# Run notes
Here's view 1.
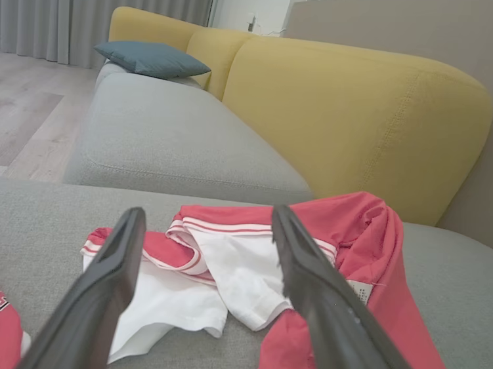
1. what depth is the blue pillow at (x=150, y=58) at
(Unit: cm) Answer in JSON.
{"estimate_cm": 157.7}
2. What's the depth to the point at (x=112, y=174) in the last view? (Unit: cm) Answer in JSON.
{"estimate_cm": 58.7}
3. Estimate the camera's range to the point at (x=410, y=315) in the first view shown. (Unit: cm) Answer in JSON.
{"estimate_cm": 29.5}
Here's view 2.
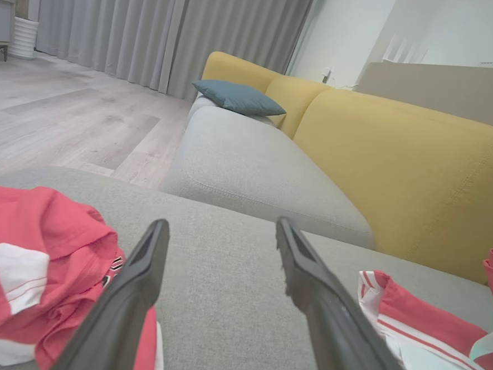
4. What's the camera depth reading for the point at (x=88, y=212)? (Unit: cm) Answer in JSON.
{"estimate_cm": 26.7}
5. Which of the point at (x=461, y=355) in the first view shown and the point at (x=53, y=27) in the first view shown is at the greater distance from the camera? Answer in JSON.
{"estimate": "point at (x=53, y=27) in the first view shown"}
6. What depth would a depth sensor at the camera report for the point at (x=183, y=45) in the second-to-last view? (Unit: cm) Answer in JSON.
{"estimate_cm": 265.1}
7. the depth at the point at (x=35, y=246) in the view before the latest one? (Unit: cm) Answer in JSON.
{"estimate_cm": 28.3}
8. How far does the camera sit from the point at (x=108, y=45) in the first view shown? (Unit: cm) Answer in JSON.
{"estimate_cm": 169.5}
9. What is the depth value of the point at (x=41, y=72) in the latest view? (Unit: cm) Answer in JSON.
{"estimate_cm": 228.5}
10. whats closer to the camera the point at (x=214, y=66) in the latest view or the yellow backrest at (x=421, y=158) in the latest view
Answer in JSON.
{"estimate": "yellow backrest at (x=421, y=158) in the latest view"}
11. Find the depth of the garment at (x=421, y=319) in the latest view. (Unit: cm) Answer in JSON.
{"estimate_cm": 30.0}
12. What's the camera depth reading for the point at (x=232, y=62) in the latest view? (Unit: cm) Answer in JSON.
{"estimate_cm": 270.7}
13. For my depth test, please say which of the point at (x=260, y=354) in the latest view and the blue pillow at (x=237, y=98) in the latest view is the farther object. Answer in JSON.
{"estimate": "blue pillow at (x=237, y=98) in the latest view"}
